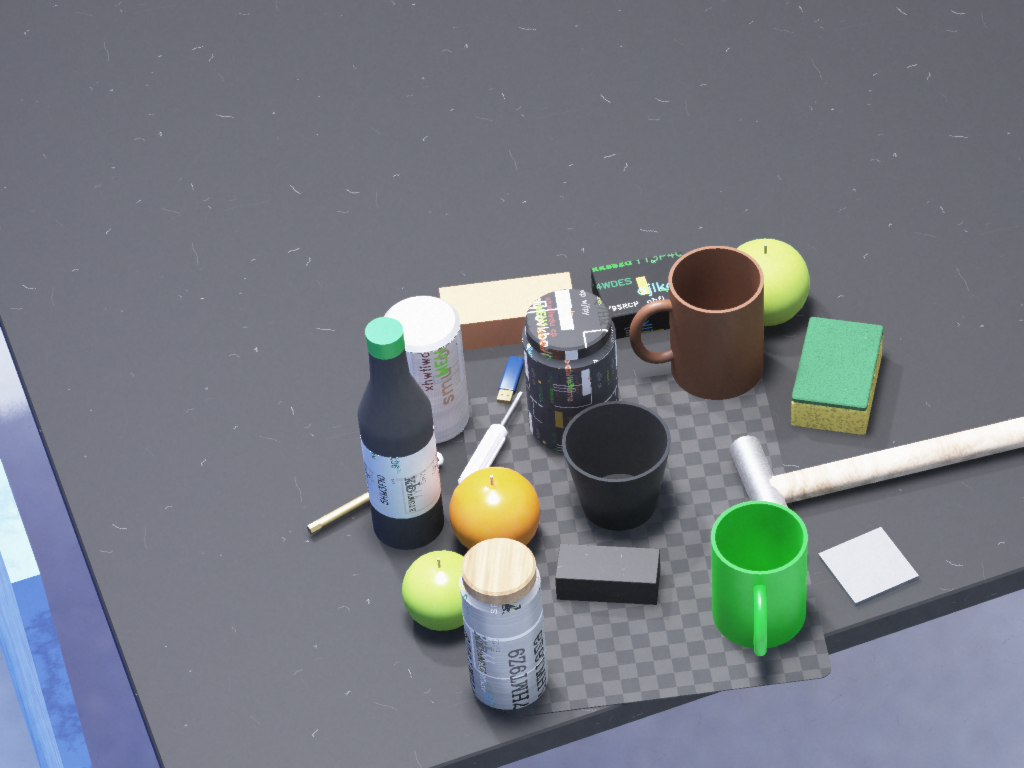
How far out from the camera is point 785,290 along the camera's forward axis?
8.504 feet

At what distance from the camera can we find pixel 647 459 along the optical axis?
2501 mm

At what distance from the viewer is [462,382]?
8.315 feet

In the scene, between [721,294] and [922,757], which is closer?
[721,294]

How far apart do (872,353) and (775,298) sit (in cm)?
9.9

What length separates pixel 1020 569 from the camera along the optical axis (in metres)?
2.437

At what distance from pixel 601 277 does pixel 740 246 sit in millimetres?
127

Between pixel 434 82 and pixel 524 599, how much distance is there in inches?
30.30

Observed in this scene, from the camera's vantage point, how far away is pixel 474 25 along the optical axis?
9.662 feet

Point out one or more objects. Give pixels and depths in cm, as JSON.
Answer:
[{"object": "tile", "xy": [868, 566], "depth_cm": 244.0}, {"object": "mug", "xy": [711, 323], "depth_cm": 251.3}]

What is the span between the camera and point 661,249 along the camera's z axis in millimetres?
2714

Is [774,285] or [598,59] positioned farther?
[598,59]

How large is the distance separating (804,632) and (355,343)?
50.9 cm

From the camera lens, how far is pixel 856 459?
8.176ft

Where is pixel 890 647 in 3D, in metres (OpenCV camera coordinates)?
(0.405, 0.282, 3.202)

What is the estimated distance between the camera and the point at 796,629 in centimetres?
239.7

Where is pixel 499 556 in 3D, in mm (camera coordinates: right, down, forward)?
(-10, 132, 2284)

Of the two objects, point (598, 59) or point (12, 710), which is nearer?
point (598, 59)
